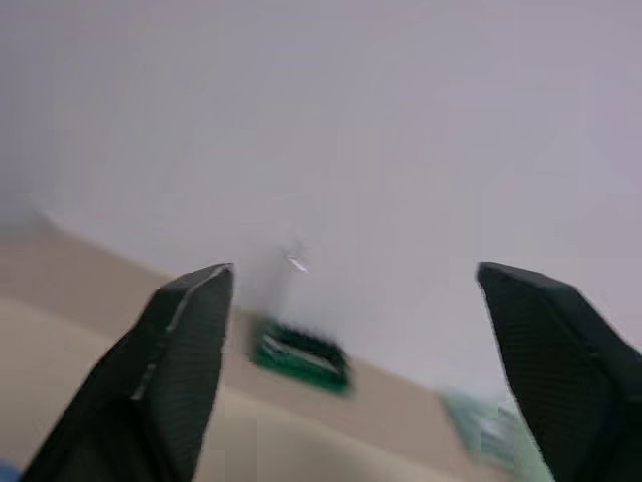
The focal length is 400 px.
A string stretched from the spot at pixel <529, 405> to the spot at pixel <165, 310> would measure 73 mm.
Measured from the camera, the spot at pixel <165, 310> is 69 mm away.
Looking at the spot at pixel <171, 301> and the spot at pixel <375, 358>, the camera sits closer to the spot at pixel <171, 301>.
